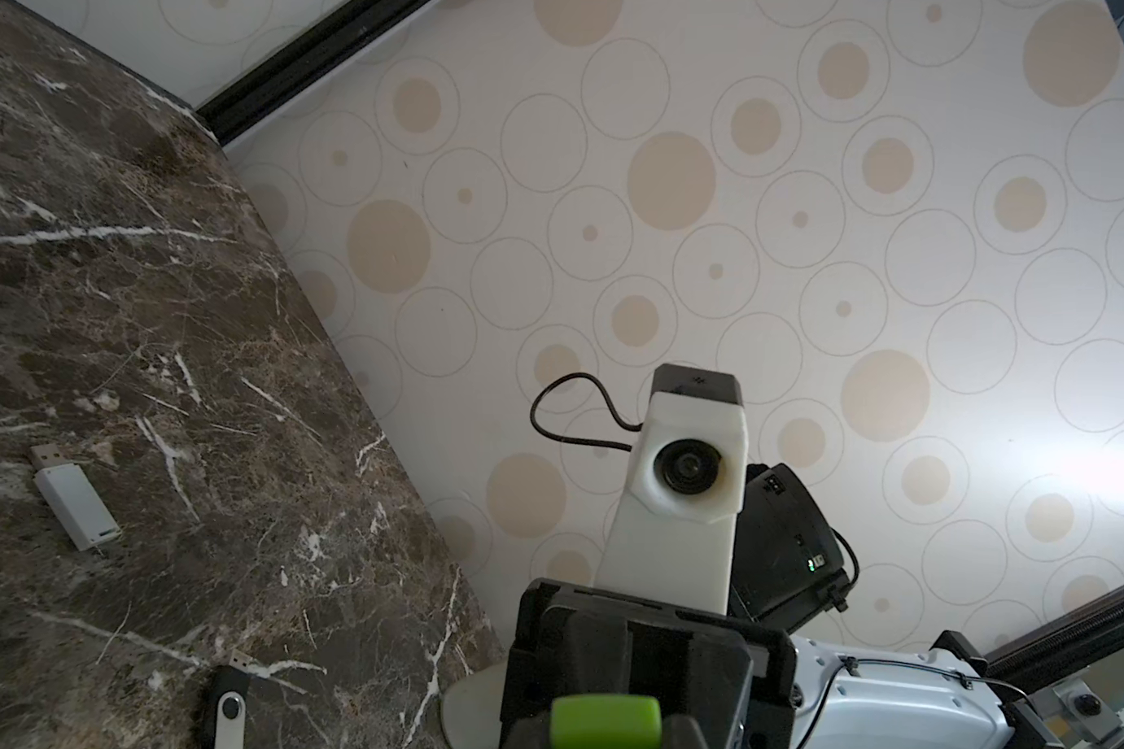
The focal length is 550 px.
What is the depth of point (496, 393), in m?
0.693
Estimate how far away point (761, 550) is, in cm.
26.3
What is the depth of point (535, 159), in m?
0.657
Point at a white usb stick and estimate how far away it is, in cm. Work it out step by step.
Location: (67, 489)
Edges: (39, 446), (101, 543)
Span in the image = √((101 - 39)² + (543 - 446)²) = 115 px
Real span ≈ 5.5 cm
Distance = focal length · real span / span in the image = 550 · 5.5 / 115 = 26.3 cm
